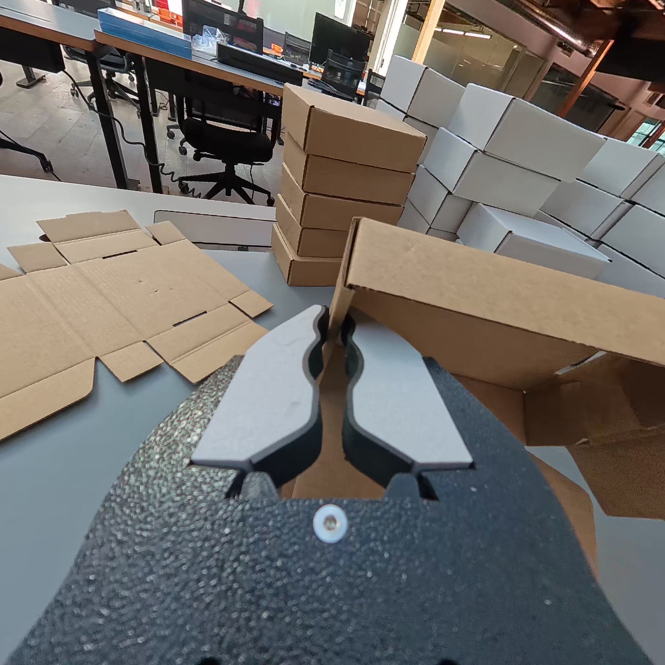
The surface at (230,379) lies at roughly 8.4 cm from the camera.
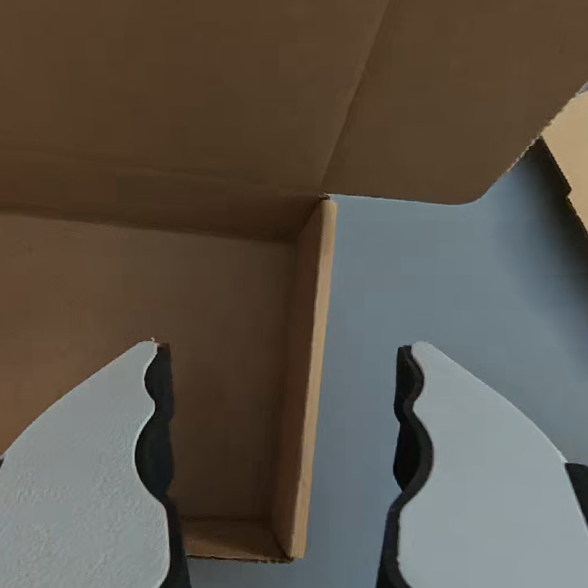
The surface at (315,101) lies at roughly 13.1 cm from the camera.
